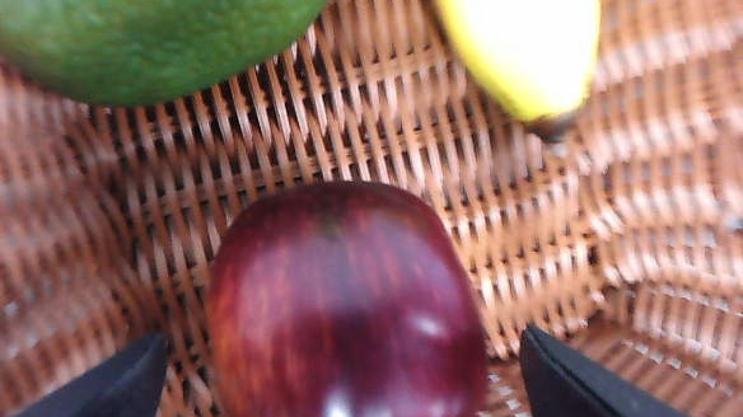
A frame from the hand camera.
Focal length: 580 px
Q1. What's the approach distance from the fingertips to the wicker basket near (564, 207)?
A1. 5.7 centimeters

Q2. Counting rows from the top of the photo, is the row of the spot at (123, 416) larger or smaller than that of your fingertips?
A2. larger

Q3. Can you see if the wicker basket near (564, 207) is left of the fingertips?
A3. no

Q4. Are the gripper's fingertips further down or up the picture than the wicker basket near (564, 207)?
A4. down

